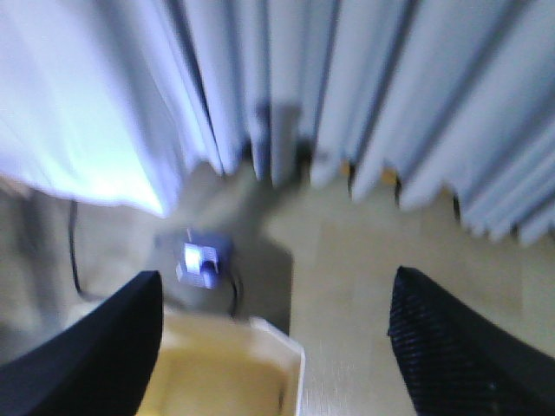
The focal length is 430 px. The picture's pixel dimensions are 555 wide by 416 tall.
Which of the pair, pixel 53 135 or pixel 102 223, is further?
pixel 102 223

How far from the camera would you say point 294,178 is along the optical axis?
3.805 feet

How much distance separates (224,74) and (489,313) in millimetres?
807

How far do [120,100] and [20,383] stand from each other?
0.74 m

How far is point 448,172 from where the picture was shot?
0.93m

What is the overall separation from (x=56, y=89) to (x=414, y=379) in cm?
80.6

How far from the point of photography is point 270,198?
3.734ft

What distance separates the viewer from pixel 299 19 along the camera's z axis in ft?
2.15

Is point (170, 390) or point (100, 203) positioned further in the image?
point (100, 203)

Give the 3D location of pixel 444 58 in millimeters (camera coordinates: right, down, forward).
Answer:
(260, -211, 678)

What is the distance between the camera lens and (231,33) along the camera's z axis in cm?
75.5

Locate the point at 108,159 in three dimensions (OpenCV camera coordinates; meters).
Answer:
(-0.349, -0.072, 0.899)

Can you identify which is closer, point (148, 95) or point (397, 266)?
point (148, 95)

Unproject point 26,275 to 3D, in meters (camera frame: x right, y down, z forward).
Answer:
(-0.606, 0.198, 1.053)

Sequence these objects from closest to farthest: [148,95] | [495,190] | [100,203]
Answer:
[148,95], [495,190], [100,203]

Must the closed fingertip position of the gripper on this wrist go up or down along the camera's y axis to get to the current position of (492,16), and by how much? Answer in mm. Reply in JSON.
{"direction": "up", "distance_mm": 284}

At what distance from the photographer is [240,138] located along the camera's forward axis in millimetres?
1019

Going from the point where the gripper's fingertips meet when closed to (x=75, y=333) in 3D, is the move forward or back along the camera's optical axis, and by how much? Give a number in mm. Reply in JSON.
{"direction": "back", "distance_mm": 35}

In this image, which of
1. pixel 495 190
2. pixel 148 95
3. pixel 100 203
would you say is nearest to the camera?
pixel 148 95

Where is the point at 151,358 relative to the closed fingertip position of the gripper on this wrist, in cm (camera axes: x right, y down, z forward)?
(-3.2, 1.2, -0.9)

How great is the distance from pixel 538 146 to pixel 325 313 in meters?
0.56

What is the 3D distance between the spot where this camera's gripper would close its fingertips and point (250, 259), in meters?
0.96

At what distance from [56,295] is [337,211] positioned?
0.71m

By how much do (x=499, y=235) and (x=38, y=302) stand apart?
1.11m

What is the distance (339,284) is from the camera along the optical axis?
1046 millimetres

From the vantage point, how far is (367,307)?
1.02 m

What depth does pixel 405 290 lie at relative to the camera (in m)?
0.11
